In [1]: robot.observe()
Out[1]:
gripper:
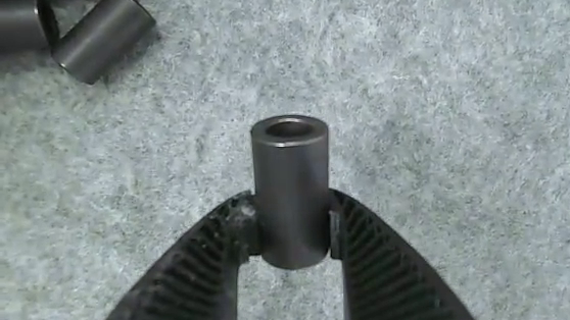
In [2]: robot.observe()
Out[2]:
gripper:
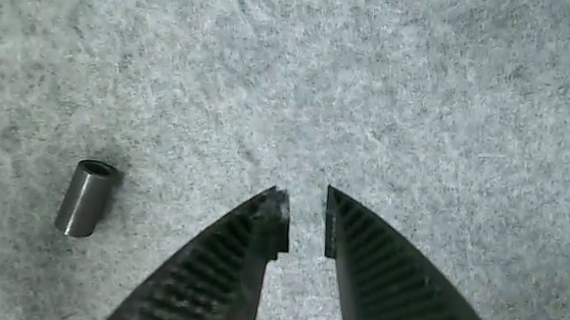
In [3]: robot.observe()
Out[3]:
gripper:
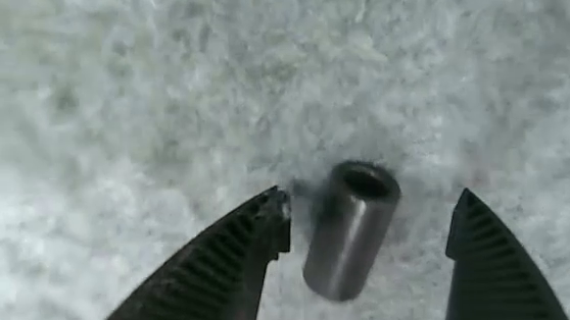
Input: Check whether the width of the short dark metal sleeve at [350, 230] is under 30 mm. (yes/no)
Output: Yes
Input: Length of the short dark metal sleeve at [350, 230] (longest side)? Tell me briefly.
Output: Around 38 mm, longest side.
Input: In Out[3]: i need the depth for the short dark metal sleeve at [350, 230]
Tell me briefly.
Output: Looks like 112 mm.
